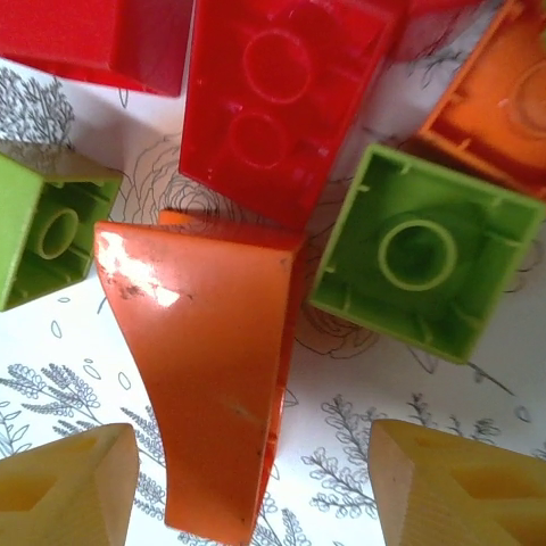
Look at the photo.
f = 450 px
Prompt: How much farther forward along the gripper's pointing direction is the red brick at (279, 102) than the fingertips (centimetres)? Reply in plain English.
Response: The axial distance from the jaws to the red brick at (279, 102) is 2 cm.

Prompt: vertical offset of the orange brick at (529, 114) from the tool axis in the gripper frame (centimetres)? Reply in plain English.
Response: The up/down offset of the orange brick at (529, 114) from the tool axis, in the gripper's frame, is 6 cm up.

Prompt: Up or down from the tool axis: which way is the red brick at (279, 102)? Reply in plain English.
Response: In the tool frame, the vertical direction toward the red brick at (279, 102) is up.

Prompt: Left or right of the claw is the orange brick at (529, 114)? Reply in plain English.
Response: The orange brick at (529, 114) is positioned to the gripper's right.

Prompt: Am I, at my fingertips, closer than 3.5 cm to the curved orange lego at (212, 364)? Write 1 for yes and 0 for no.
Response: 1

